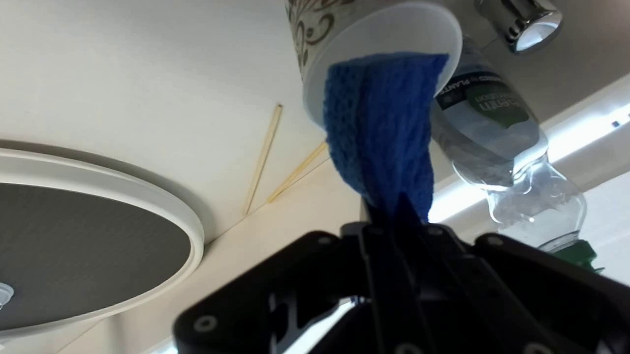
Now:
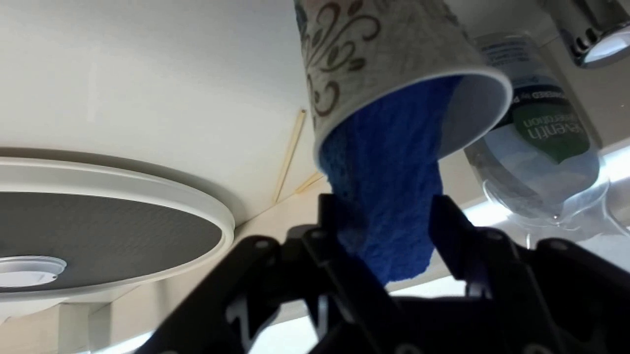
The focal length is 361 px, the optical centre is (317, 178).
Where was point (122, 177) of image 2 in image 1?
[96, 173]
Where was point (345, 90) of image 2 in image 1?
[339, 17]
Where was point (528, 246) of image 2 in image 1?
[490, 206]
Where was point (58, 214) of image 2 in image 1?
[19, 220]
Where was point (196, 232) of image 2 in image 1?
[164, 247]
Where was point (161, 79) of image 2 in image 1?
[149, 64]
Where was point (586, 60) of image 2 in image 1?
[518, 48]
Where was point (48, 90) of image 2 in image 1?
[34, 70]
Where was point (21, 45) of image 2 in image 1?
[17, 18]
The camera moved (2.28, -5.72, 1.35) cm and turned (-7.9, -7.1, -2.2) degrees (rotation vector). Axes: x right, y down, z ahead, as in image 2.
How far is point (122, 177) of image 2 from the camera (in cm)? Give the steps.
Match in image 1: (96, 173)
Lens distortion: small
Corrected for the turn = (96, 173) rotated by (7.9, 7.1, 2.2) degrees = (152, 117)
Shift in y = 117 − 177 = -60 px
Pixels from centre = 117 − 178 = -61 px
Depth = (focal length × move down − pixels from centre × move ahead) / shift = (361 × (-5.72) − (-61) × 1.35) / (-60) = (-2064.92 − (-82.35)) / (-60) = -1982.57 / (-60) = 33.0 cm
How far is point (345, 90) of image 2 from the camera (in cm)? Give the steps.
Match in image 1: (339, 17)
Lens distortion: small
Corrected for the turn = (339, 17) rotated by (7.9, 7.1, 2.2) degrees = (396, -49)
Shift in y = -49 − 90 = -139 px
Pixels from centre = -49 − 178 = -227 px
Depth = (focal length × move down − pixels from centre × move ahead) / shift = (361 × (-5.72) − (-227) × 1.35) / (-139) = (-2064.92 − (-306.45)) / (-139) = -1758.47 / (-139) = 12.7 cm
